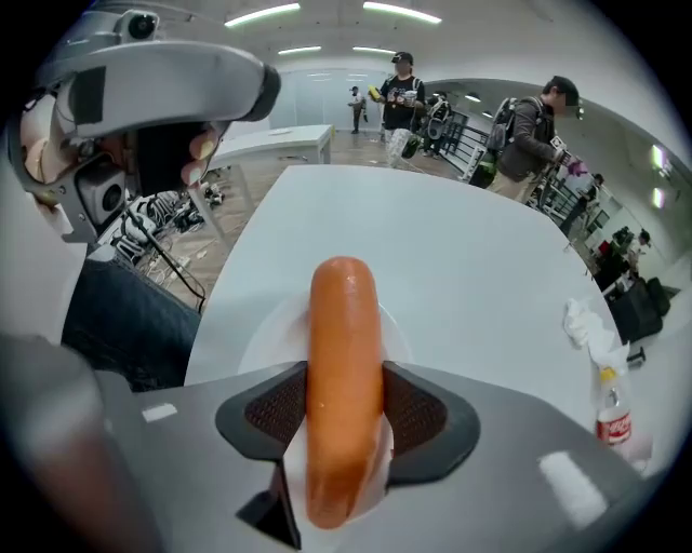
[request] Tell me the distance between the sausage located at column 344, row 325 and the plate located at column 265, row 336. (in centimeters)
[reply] 7.8 cm
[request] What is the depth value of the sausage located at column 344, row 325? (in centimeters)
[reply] 9.9 cm
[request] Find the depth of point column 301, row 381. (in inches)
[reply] 3.5 in
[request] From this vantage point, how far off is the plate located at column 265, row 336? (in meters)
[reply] 0.129 m
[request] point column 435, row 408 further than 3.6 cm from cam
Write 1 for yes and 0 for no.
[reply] 1
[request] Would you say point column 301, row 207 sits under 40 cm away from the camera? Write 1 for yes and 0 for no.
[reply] 1
